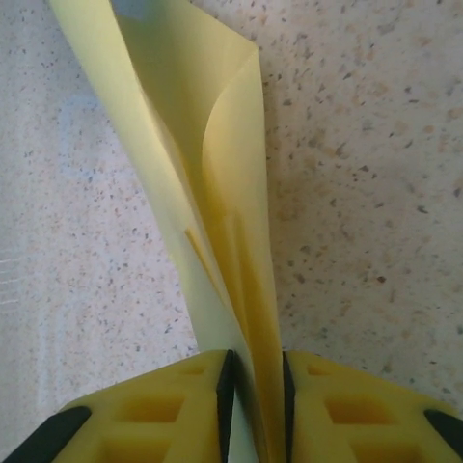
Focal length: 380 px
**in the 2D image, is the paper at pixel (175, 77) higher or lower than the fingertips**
higher

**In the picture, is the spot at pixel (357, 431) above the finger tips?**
no

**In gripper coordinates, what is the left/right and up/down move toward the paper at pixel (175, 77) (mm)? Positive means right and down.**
(-29, -61)

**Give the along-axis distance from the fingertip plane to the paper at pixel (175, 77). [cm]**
7.1

